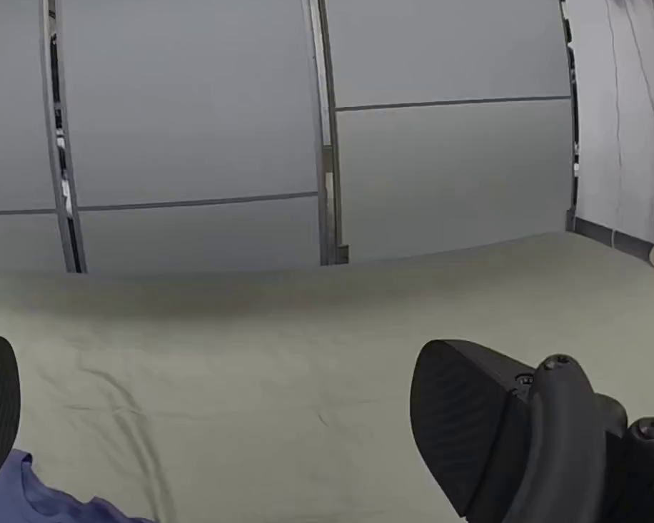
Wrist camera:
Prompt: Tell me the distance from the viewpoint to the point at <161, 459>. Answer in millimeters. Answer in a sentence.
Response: The range from the camera to the point at <161, 459> is 498 millimeters.

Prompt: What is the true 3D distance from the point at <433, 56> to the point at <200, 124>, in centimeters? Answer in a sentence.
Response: Measured in 3D, the distance from the point at <433, 56> to the point at <200, 124> is 94.3 centimeters.

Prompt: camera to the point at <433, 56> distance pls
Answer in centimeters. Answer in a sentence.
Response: In camera coordinates, the point at <433, 56> has a depth of 141.7 centimeters.

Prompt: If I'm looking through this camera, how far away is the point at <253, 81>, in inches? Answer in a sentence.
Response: Looking through the camera, the point at <253, 81> is about 52.6 inches away.

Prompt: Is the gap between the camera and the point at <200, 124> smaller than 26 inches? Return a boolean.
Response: false

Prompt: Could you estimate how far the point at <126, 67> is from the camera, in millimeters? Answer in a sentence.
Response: From the lens, the point at <126, 67> is about 1217 millimeters away.

